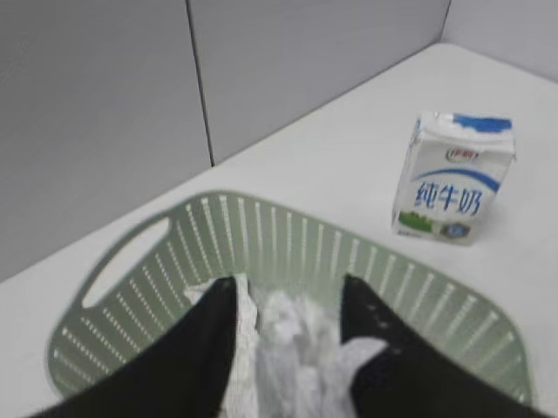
How far are the fingers' ends from the basket located at [288, 234]?
a: 30.9 cm b: 8.6 cm c: 16.3 cm
c: 16.3 cm

